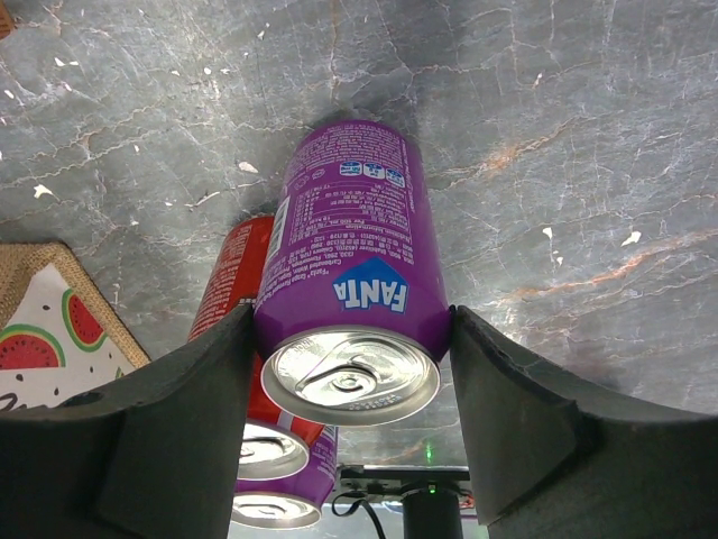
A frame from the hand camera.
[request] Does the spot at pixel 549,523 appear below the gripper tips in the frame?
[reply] yes
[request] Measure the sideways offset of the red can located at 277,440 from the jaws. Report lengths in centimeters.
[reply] 3cm to the left
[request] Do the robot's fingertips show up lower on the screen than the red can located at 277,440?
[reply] no
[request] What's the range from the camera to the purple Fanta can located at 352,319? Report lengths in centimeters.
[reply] 12cm
